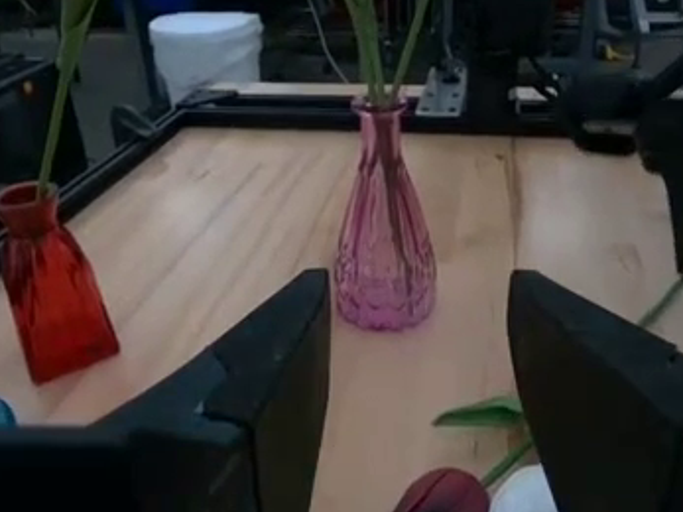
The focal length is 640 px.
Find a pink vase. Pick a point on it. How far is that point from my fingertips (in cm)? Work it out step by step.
Where the fingertips would meet: at (429, 304), depth ≈ 11.0 cm
Pink vase: at (386, 258), depth ≈ 39.8 cm
Forward = object depth − fingertip depth = 39.8 − 11.0 = 28.8 cm
Right of the fingertips ≈ 0.0 cm
Down from the fingertips ≈ 2.2 cm
Straight-line distance = √(forward² + right² + down²) = √(28.8² + 0.0² + 2.2²) = 28.9 cm
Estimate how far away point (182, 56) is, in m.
2.53
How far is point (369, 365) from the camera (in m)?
0.38
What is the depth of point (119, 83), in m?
3.62
